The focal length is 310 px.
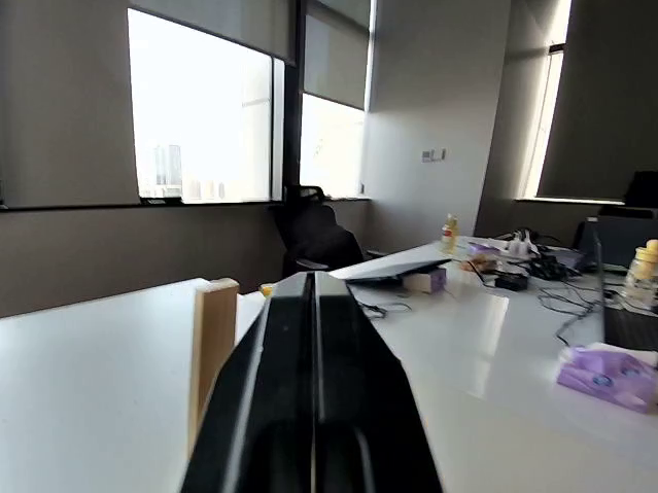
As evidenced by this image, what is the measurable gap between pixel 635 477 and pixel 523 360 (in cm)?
26.3

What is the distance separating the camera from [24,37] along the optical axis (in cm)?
109.8

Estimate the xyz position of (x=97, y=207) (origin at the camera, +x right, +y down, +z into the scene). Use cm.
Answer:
(-98.4, -16.6, 131.4)

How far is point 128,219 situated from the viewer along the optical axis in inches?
55.10

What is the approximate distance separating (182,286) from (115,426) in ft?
1.841

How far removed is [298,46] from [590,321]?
6.939 feet

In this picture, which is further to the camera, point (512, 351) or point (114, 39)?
point (114, 39)

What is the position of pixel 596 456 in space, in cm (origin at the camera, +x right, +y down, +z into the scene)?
(34.1, 26.7, 38.8)

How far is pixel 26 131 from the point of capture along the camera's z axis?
3.736 feet

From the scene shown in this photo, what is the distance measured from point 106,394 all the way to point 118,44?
147.0 centimetres

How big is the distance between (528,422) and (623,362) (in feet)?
0.632

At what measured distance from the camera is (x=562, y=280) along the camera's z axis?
3.735 feet

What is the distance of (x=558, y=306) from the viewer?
89.6 cm

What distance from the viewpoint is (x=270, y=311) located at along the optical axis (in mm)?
75

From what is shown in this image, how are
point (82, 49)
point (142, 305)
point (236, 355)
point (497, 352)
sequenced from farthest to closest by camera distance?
point (82, 49), point (142, 305), point (497, 352), point (236, 355)

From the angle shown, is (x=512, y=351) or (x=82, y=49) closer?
(x=512, y=351)

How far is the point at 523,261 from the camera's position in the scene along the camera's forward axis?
1.306 metres

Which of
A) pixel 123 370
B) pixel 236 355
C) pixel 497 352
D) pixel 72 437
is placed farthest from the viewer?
pixel 497 352

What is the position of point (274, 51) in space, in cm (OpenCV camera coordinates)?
(-33.3, -117.9, 196.6)

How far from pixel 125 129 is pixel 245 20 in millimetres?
969

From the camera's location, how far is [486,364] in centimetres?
59.2

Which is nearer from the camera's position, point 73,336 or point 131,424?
point 131,424

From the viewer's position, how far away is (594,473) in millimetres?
363
